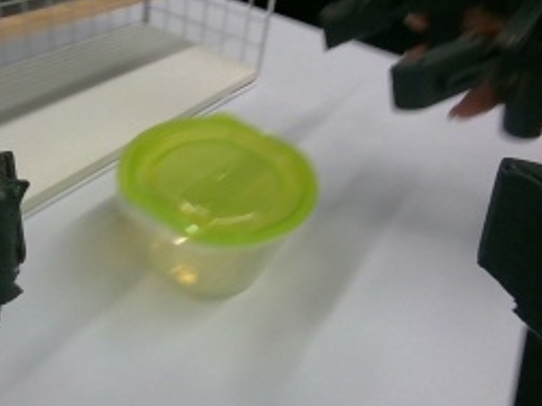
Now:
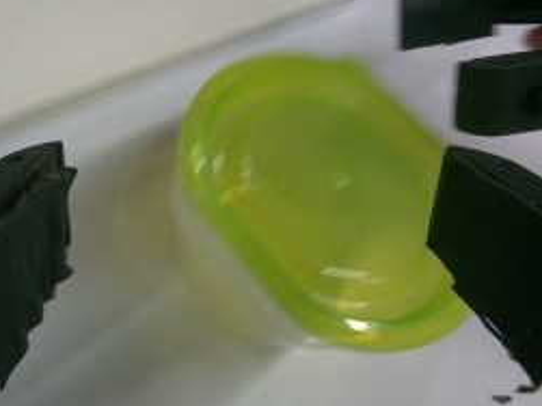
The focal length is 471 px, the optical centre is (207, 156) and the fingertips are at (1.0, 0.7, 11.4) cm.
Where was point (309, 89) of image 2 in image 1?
[195, 135]
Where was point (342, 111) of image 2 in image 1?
[218, 142]
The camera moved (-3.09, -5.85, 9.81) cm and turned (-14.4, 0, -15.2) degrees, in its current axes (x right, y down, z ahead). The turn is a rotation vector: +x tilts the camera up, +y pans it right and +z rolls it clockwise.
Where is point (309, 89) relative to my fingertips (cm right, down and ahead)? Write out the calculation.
Same point in image 1: (195, 135)
Lens distortion: small
Without the rotation = (195, 135) rotated by (14.4, 0, 15.2) degrees = (217, 11)
Shift in x = 217 - 309 = -92 px
Pixels from centre = 217 - 207 = 10 px
Depth = (focal length · move right - pixels from centre · move ahead) / shift = (471 · (-3.09) - 10 · 9.81) / (-92) = (-1455.39 - 98.1) / (-92) = -1553.49 / (-92) = 16.9 cm
Right of the camera = (x - centre x) · depth / focal length = (309 - 207) · 16.9 / 471 = 3.7 cm
Down from the camera = (y - centre y) · depth / focal length = (89 - 156) · 16.9 / 471 = -2.4 cm
From the fingertips = (right, down, depth) - fingertips = (3.7, -2.4, 16.9) - (1.0, 0.7, 11.4) = (2.7, -3.1, 5.5) cm
Between the fingers? no
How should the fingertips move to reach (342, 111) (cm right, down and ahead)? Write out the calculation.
Same point in image 1: (218, 142)
Lens distortion: small
Without the rotation = (218, 142) rotated by (14.4, 0, 15.2) degrees = (238, 25)
Shift in x = 238 - 342 = -104 px
Pixels from centre = 238 - 207 = 31 px
Depth = (focal length · move right - pixels from centre · move ahead) / shift = (471 · (-3.09) - 31 · 9.81) / (-104) = (-1455.39 - 304.11) / (-104) = -1759.5 / (-104) = 16.9 cm
Right of the camera = (x - centre x) · depth / focal length = (342 - 207) · 16.9 / 471 = 4.8 cm
Down from the camera = (y - centre y) · depth / focal length = (111 - 156) · 16.9 / 471 = -1.6 cm
From the fingertips = (right, down, depth) - fingertips = (4.8, -1.6, 16.9) - (1.0, 0.7, 11.4) = (3.8, -2.3, 5.5) cm
Between the fingers? no
